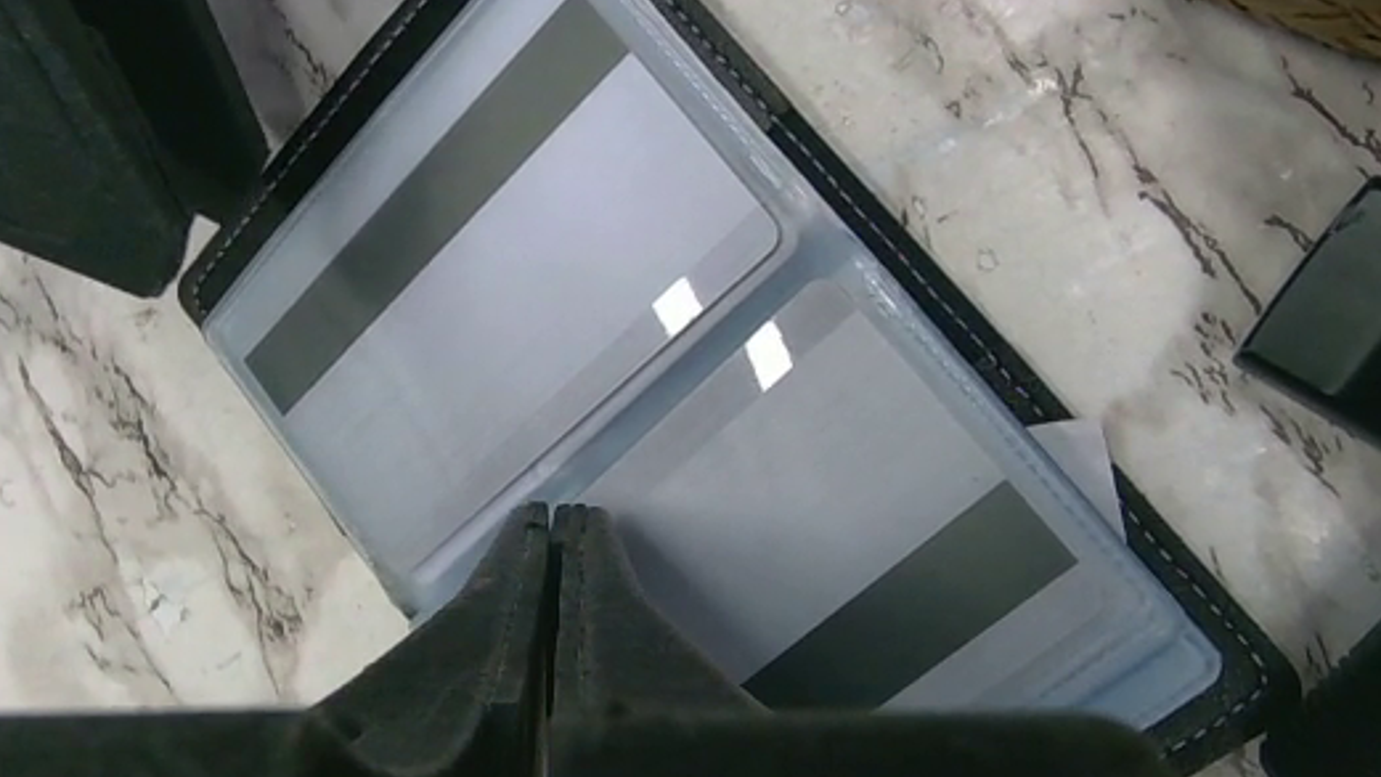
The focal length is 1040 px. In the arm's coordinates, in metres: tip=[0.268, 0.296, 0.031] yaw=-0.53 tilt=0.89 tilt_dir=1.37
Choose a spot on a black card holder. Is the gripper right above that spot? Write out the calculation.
Black card holder: pixel (1257, 680)
Where the gripper would land: (617, 511)
Gap right in the image ≈ 0.088 m
Gap up in the image ≈ -0.017 m
Image right, in the arm's axes = (cos(yaw), sin(yaw)) = (cos(-0.53), sin(-0.53)) = (0.863, -0.506)
Image up, in the arm's axes = (-sin(yaw), cos(yaw)) = (0.506, 0.863)
Move = gap right * image right + gap up * image up = 0.088 * (0.863, -0.506) + (-0.017) * (0.506, 0.863) = (0.067, -0.059) m
Goal = tip + move = (0.268, 0.296) + (0.067, -0.059) = (0.335, 0.237) m
Length of the move = sqrt(0.067^2 + (-0.059)^2) = 0.089 m
Lined up (within 0.02 m)? 0.089 >= 0.02, so no
